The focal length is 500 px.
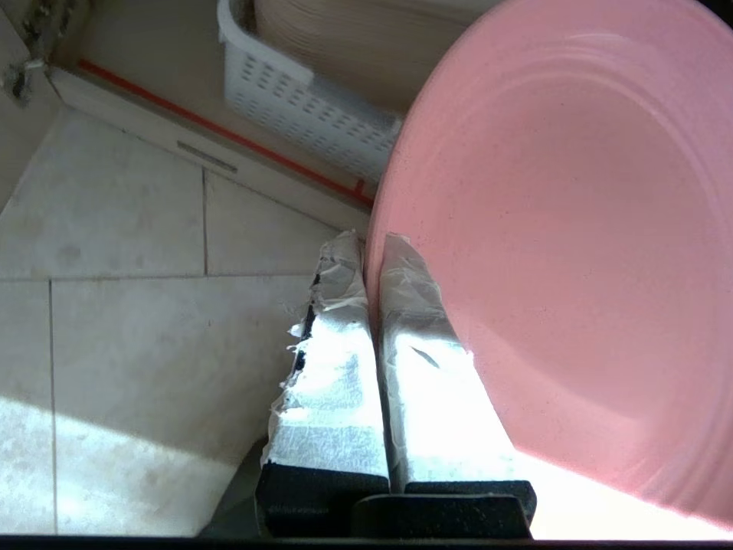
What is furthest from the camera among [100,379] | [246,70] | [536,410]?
[100,379]

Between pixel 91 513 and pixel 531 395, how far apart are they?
1.971 feet

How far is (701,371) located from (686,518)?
0.164 feet

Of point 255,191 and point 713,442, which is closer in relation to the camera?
point 713,442

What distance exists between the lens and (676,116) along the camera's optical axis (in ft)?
0.573

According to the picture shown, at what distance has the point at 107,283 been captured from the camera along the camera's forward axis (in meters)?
0.581

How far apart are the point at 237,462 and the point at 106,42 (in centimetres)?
52.5

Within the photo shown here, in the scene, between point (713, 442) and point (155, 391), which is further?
point (155, 391)

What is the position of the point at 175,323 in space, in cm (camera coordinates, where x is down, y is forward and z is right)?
(6.1, 61.0, -24.1)

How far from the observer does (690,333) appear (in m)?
0.186

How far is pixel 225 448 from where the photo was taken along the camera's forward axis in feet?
2.054

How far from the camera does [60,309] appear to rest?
0.559 meters

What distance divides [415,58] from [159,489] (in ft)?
1.836

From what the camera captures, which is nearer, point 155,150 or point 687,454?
point 687,454

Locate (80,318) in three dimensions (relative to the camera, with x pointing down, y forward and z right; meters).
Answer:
(0.052, 0.567, -0.342)

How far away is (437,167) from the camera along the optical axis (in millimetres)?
145

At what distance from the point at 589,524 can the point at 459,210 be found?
108 millimetres

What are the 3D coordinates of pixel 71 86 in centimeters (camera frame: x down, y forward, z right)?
(-18.8, 47.3, -29.3)

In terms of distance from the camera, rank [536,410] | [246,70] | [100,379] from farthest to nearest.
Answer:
[100,379] → [246,70] → [536,410]

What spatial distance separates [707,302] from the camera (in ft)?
0.615

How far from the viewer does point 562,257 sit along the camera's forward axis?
16.9cm

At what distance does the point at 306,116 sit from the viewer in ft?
1.570

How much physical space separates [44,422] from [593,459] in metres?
0.595
